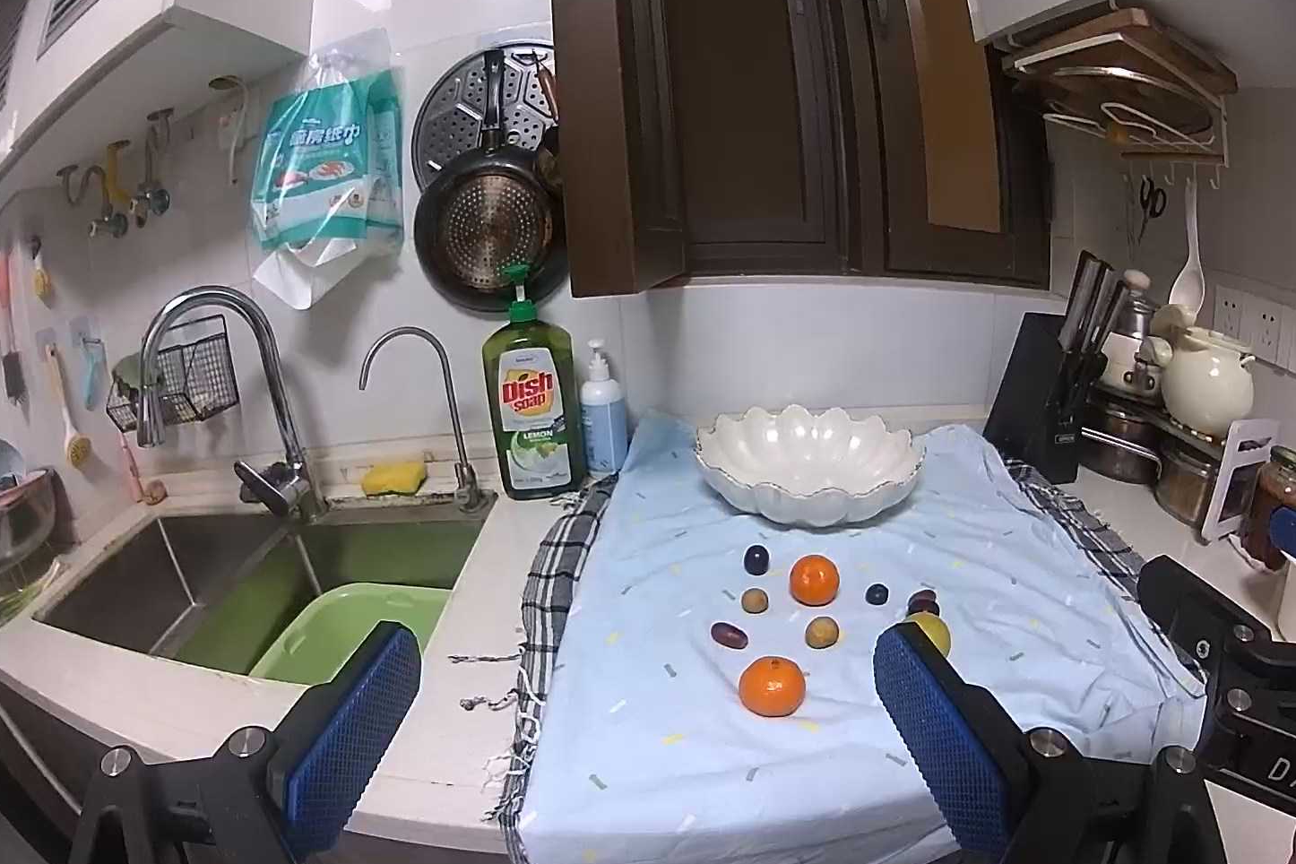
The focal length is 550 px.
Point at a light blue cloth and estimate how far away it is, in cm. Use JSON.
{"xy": [670, 803], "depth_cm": 29.1}
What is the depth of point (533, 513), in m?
0.673
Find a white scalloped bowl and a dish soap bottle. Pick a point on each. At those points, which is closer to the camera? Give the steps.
White scalloped bowl: at (799, 468), depth: about 72.2 cm
Dish soap bottle: at (531, 383), depth: about 64.5 cm
Compare the depths: 64.5 < 72.2
Closer: dish soap bottle
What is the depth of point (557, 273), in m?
0.701
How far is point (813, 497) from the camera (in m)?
0.528
